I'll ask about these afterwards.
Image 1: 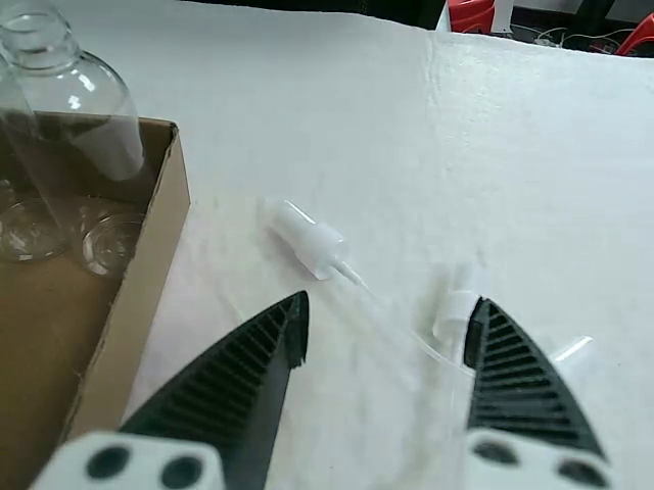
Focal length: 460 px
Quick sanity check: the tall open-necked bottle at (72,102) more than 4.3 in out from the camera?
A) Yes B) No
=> A
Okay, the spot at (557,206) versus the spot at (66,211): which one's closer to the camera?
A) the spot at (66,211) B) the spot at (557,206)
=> A
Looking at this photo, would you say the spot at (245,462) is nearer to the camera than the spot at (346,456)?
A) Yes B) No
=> A
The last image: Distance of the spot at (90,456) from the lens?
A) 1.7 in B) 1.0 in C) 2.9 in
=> C
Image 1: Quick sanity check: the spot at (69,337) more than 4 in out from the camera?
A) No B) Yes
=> B
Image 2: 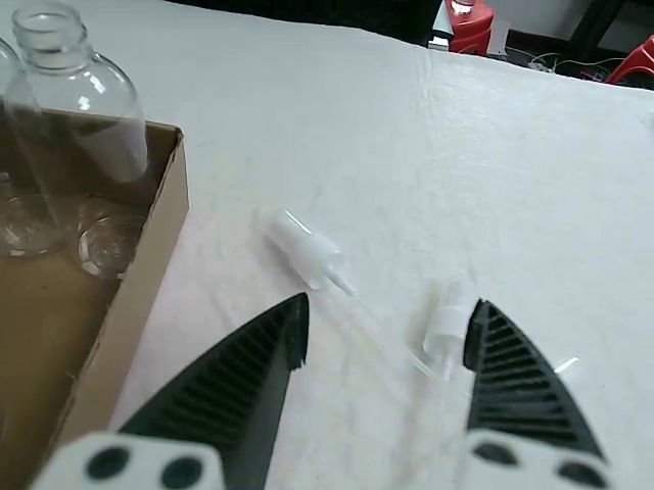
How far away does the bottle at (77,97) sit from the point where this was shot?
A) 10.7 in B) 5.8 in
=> B
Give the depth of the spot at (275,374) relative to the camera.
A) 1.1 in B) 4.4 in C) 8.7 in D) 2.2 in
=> B
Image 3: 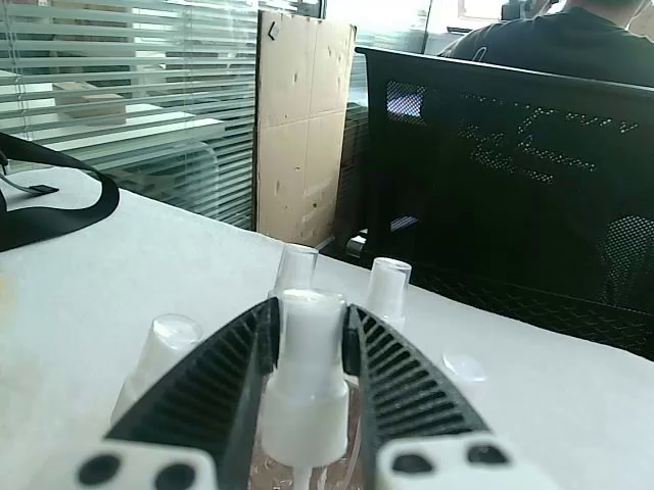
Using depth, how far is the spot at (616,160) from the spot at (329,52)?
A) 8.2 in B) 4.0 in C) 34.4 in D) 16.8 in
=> C
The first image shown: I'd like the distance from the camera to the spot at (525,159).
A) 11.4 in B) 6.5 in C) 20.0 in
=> A
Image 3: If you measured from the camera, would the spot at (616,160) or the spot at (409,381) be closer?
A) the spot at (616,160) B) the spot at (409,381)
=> B
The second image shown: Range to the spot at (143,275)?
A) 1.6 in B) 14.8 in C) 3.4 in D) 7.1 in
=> D
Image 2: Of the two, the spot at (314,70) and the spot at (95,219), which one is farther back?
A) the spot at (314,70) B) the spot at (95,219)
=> A
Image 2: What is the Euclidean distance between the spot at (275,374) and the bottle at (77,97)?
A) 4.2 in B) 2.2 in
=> A
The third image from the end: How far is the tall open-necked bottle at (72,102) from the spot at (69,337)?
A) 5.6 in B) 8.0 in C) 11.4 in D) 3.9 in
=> D
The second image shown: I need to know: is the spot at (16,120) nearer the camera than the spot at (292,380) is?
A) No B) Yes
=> B
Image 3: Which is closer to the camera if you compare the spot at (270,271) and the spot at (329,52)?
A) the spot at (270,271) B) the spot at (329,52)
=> A
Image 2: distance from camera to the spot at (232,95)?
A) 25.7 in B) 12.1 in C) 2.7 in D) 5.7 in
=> B
